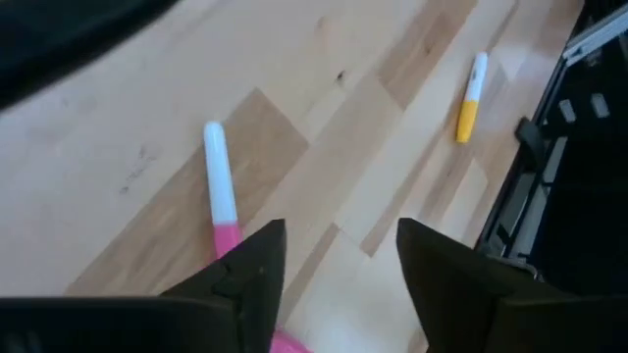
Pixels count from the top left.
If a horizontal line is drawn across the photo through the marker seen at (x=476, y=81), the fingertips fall below it.
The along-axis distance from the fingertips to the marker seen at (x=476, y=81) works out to 190 mm.
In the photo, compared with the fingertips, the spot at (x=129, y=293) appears lower.
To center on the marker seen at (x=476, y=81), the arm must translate right.
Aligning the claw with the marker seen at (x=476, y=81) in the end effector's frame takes 128 mm to the right and 42 mm up.
